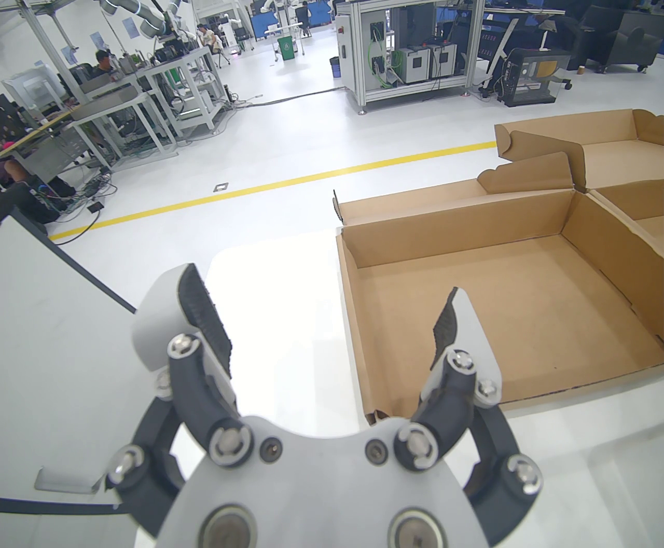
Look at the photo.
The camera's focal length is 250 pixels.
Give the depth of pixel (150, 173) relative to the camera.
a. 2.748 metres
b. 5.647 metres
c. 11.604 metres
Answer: a. 2.748 metres
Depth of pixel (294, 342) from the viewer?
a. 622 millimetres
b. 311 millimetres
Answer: b. 311 millimetres
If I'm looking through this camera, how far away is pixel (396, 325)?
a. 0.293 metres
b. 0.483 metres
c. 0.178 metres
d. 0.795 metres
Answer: a. 0.293 metres
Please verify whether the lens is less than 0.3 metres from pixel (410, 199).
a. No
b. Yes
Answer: a. No
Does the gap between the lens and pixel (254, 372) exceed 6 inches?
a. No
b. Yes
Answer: b. Yes
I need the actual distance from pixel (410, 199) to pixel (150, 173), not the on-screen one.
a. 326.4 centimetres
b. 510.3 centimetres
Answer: a. 326.4 centimetres
